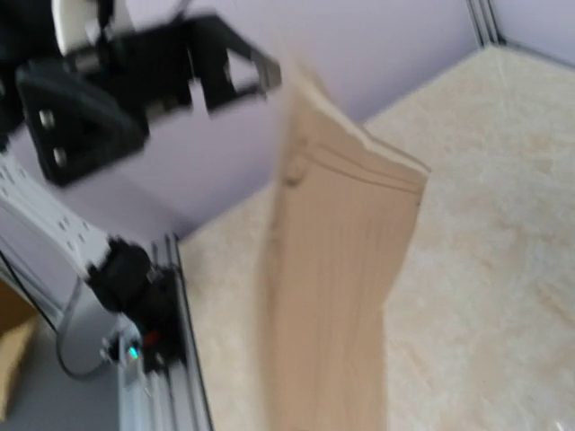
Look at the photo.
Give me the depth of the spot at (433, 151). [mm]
Approx. 659 mm.
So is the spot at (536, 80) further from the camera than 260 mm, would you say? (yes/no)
Yes.
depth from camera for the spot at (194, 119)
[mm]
Approx. 771 mm.
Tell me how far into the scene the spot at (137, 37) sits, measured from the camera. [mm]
Approx. 252 mm.
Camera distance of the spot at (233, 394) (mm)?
Approx. 518 mm.
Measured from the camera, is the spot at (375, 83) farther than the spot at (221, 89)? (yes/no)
Yes.
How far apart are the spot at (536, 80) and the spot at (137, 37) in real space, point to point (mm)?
Approx. 642 mm.
